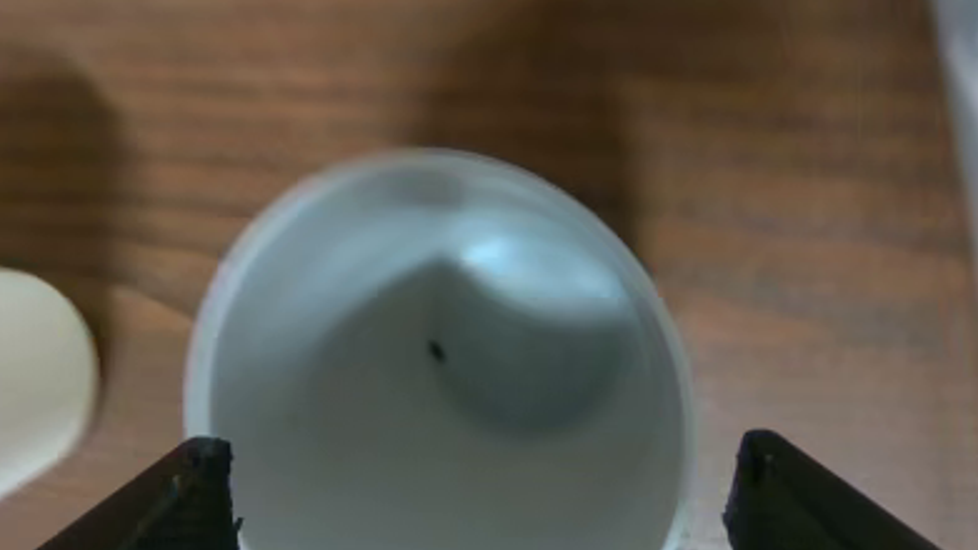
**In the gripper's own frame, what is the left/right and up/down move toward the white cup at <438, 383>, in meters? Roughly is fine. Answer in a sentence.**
The sideways and vertical offset from the gripper's axis to the white cup at <438, 383> is 0.01 meters to the left and 0.06 meters down.

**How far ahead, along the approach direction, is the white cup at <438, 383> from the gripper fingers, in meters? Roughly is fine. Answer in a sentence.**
For the fingertips to be even with the white cup at <438, 383>, the arm must advance 0.08 meters.

